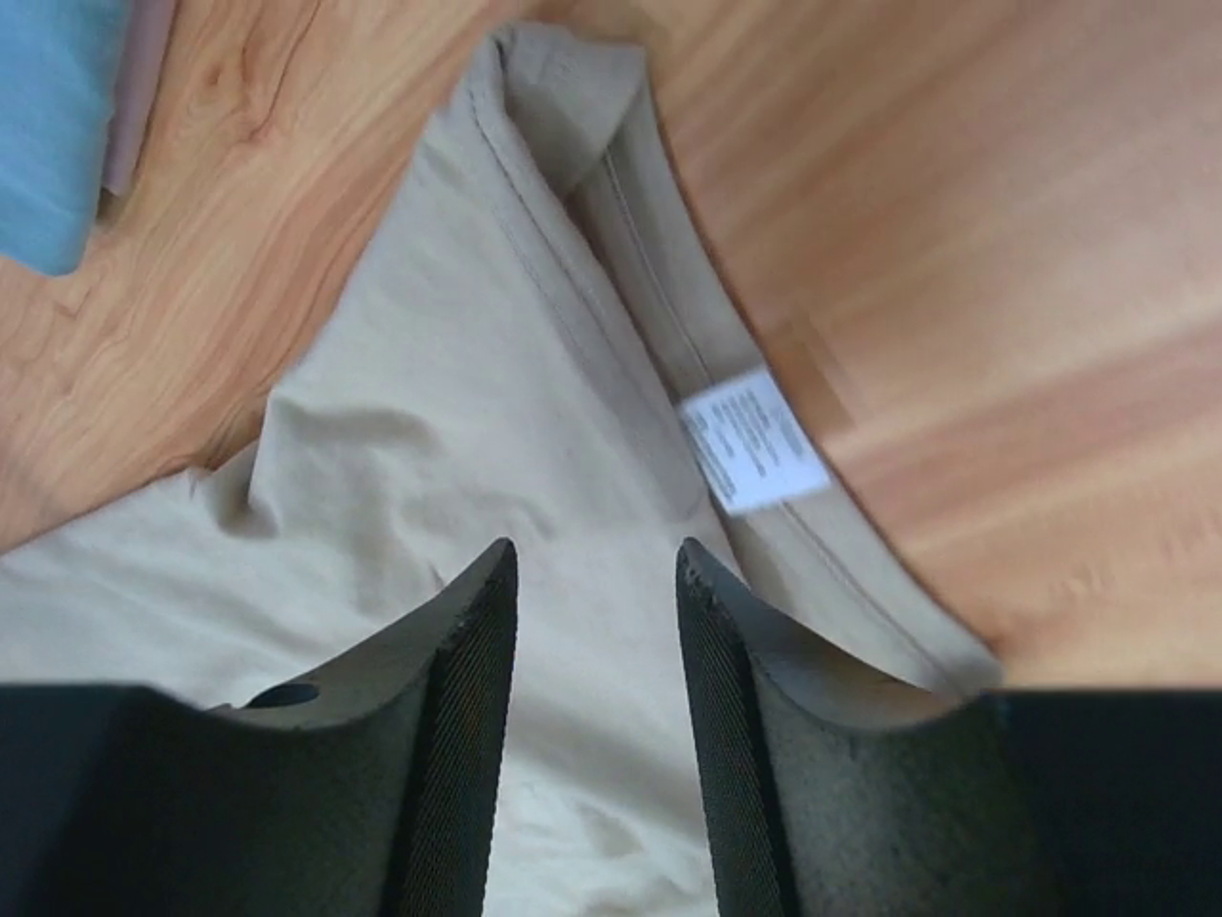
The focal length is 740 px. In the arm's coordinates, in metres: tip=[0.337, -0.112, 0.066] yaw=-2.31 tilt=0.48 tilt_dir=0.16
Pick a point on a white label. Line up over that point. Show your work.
White label: pixel (757, 459)
Going straight down, the gripper lands at: (659, 458)
Offset right in the image ≈ 0.023 m
Offset up in the image ≈ 0.006 m
Image right, in the arm's axes = (cos(yaw), sin(yaw)) = (cos(-2.31), sin(-2.31)) = (-0.674, -0.739)
Image up, in the arm's axes = (-sin(yaw), cos(yaw)) = (0.739, -0.674)
Move = offset right · image right + offset up · image up = 0.023 · (-0.674, -0.739) + 0.006 · (0.739, -0.674) = (-0.011, -0.021) m
New position = tip + move = (0.337, -0.112) + (-0.011, -0.021) = (0.326, -0.133) m
Length of the move = √((-0.011)² + (-0.021)²) = 0.024 m
Already lined up (within 0.02 m)? 0.024 ≥ 0.02, so no
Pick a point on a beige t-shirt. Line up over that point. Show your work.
Beige t-shirt: pixel (531, 306)
Going straight down, the gripper lands at: (659, 458)
Offset right in the image ≈ -0.029 m
Offset up in the image ≈ 0.037 m
Image right, in the arm's axes = (cos(yaw), sin(yaw)) = (cos(-2.31), sin(-2.31)) = (-0.674, -0.739)
Image up, in the arm's axes = (-sin(yaw), cos(yaw)) = (0.739, -0.674)
Move = offset right · image right + offset up · image up = -0.029 · (-0.674, -0.739) + 0.037 · (0.739, -0.674) = (0.047, -0.004) m
New position = tip + move = (0.337, -0.112) + (0.047, -0.004) = (0.384, -0.116) m
Length of the move = √(0.047² + (-0.004)²) = 0.047 m
Already lined up (within 0.02 m)? 0.047 ≥ 0.02, so no
